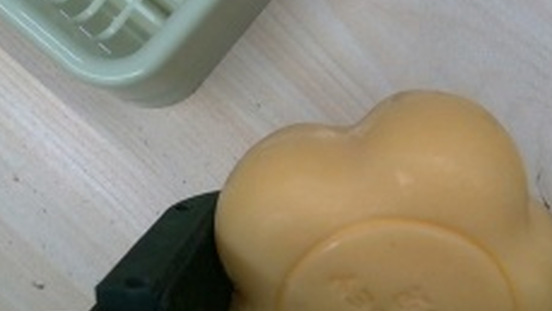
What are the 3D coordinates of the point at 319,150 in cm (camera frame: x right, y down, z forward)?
(0.7, -0.1, 7.8)

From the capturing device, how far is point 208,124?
0.596ft

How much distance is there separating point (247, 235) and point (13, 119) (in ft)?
0.465

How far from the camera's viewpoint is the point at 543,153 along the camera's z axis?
0.545ft

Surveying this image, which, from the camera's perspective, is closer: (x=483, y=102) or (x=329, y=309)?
(x=329, y=309)

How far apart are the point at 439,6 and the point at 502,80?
33mm

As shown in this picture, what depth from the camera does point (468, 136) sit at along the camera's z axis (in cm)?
7.2

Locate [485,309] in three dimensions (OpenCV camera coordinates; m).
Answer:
(0.030, 0.022, 0.070)

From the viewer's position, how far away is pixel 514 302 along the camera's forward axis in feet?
0.233

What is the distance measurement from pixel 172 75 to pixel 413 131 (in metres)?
0.105

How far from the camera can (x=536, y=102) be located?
167mm

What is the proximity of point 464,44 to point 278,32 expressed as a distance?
0.062 m

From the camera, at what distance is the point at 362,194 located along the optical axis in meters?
0.073

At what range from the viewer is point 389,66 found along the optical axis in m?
0.174

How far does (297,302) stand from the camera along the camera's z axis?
2.98 inches

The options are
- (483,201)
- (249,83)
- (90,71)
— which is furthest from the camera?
(249,83)

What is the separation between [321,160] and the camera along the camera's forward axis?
7.7 centimetres

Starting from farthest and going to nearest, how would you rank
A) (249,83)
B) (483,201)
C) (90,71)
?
1. (249,83)
2. (90,71)
3. (483,201)

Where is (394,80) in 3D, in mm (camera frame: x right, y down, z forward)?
(40, -25, 174)

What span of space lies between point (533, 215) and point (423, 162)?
0.87 inches

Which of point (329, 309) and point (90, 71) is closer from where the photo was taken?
point (329, 309)

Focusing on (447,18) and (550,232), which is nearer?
(550,232)
